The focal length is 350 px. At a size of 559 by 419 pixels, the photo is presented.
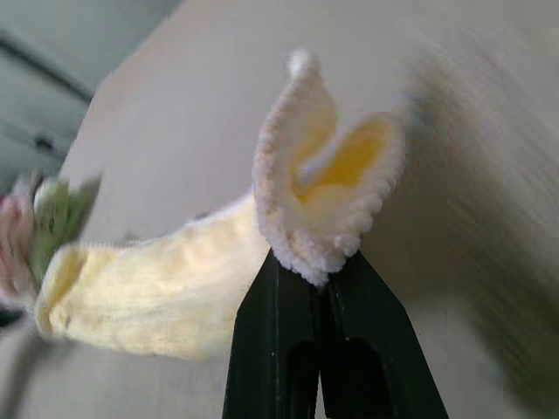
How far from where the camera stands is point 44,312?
0.34 metres

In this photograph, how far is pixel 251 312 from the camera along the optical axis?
0.06 m

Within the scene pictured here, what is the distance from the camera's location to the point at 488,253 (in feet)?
0.45

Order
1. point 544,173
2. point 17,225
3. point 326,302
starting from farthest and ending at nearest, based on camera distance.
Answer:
1. point 17,225
2. point 544,173
3. point 326,302

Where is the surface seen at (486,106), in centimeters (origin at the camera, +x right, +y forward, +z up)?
(9.8, 16.0, 4.8)

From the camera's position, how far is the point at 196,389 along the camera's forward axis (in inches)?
9.45

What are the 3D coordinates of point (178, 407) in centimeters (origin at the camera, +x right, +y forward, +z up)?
(-7.0, 24.6, -14.3)

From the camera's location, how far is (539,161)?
0.14 m

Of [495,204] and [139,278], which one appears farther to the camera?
[139,278]

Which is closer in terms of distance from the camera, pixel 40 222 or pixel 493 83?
pixel 493 83

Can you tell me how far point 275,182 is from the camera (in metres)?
0.08

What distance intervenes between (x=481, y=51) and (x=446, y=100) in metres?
0.03

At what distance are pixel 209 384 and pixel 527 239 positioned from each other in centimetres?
20.5

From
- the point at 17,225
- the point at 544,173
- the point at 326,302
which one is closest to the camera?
the point at 326,302

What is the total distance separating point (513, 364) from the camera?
0.398ft

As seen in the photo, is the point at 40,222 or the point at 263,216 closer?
the point at 263,216

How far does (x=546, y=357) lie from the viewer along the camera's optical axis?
0.380 ft

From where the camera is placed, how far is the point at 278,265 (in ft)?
0.23

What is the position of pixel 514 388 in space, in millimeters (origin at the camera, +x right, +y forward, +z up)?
(82, 119, -62)

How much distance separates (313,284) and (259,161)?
0.099 feet

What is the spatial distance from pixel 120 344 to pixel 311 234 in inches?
9.42

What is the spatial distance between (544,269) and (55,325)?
0.38 m
